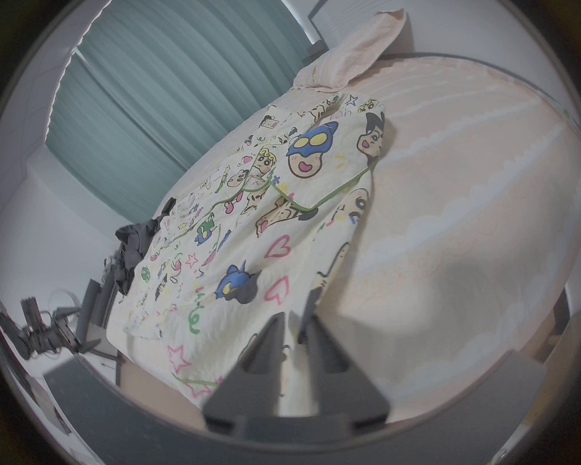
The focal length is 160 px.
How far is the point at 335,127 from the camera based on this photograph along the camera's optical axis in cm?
11.3

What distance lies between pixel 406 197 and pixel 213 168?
1.815 ft

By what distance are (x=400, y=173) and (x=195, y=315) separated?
197 millimetres

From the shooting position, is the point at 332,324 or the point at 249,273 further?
the point at 249,273

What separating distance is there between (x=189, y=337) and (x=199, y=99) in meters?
1.754

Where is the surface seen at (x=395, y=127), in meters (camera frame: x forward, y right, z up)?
(0.141, 0.125, 0.125)

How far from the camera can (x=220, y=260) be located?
13.9 cm

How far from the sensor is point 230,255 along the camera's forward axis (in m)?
0.139

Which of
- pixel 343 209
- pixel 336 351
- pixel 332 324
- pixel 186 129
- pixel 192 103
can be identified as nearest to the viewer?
pixel 336 351

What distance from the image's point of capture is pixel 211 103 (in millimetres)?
1080

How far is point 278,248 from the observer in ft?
0.387

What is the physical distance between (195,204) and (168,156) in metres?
1.676

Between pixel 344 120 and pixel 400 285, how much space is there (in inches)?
5.19

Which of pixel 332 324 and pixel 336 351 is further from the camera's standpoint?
pixel 332 324

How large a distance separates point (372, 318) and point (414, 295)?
1.01 inches

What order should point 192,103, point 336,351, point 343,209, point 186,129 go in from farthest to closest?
point 186,129 → point 192,103 → point 343,209 → point 336,351

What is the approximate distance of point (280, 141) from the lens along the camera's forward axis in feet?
0.824

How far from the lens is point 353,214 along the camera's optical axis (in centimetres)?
10.2

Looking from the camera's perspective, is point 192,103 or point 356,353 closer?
point 356,353

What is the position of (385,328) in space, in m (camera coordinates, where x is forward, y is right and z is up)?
(0.066, 0.049, -0.050)

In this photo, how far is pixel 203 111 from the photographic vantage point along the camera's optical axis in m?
1.115

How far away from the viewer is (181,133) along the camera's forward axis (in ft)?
3.971

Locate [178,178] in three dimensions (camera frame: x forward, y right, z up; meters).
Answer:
(1.589, -1.348, 0.655)
